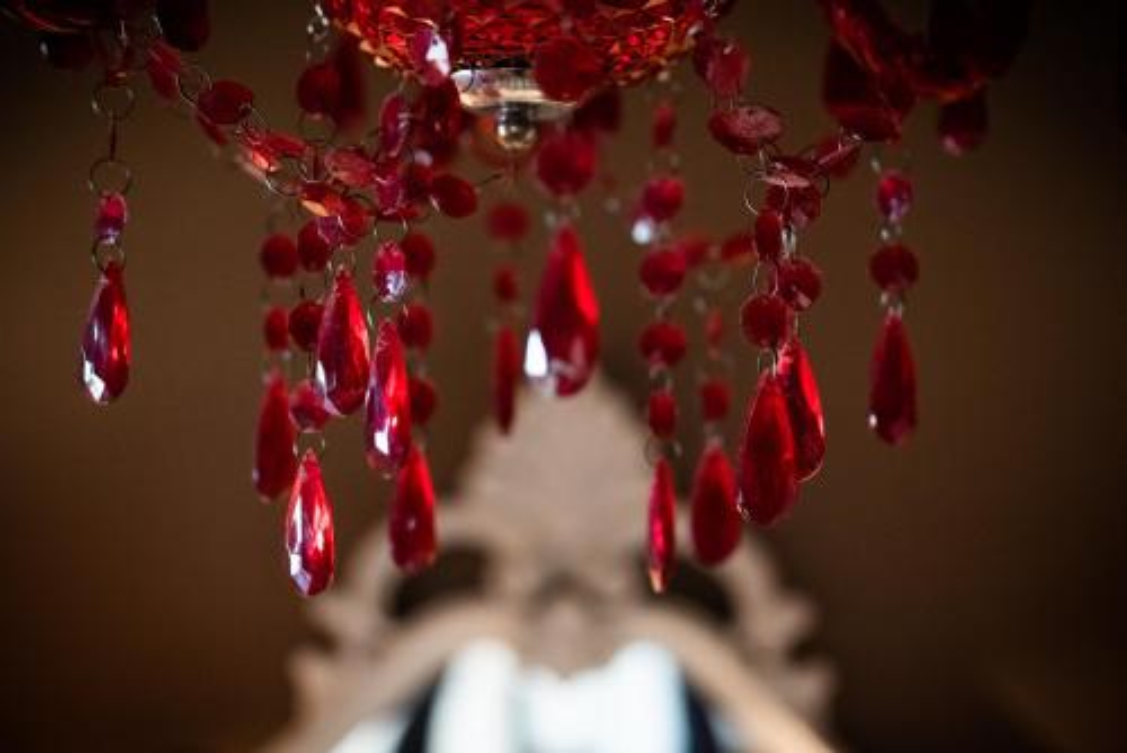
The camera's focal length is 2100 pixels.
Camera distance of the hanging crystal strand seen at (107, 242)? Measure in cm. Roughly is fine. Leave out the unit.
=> 59
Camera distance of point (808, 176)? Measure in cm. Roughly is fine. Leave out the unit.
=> 56
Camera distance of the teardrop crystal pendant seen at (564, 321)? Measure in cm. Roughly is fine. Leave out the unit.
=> 52
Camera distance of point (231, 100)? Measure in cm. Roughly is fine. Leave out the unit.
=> 56
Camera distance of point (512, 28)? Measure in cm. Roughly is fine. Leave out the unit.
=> 56
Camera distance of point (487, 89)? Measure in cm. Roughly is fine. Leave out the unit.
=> 60
